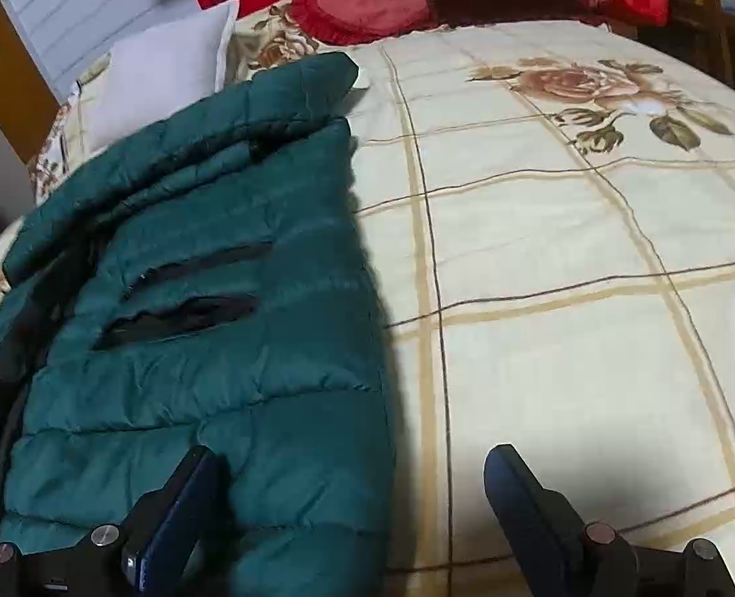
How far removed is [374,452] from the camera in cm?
10.3

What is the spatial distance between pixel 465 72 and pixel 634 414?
420 millimetres

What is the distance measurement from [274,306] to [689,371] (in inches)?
6.33

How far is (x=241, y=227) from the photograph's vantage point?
0.216m

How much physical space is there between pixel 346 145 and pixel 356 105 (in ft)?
0.433

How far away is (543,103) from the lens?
0.294 metres

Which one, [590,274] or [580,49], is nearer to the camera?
[590,274]

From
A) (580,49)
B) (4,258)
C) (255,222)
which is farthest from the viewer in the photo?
(580,49)

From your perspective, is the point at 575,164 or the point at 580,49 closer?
the point at 575,164

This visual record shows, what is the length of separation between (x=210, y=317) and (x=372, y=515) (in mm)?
113

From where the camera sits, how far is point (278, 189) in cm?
23.8

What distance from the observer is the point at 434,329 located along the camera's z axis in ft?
0.508

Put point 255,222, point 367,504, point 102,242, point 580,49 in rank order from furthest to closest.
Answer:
point 580,49
point 102,242
point 255,222
point 367,504

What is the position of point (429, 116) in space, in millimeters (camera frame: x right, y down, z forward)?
(53, -155, 315)

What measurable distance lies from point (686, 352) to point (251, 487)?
15.8 cm

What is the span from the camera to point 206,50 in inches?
30.37

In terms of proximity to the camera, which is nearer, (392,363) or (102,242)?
(392,363)

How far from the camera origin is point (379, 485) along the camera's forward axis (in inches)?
3.81

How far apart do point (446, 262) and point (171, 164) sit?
24.8 centimetres

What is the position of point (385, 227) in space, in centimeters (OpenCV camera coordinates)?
(1.0, -3.8, 21.3)

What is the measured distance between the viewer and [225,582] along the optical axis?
78mm

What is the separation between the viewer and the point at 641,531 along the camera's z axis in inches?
3.22

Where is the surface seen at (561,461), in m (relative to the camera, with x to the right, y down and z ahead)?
(0.061, 0.048, 0.106)
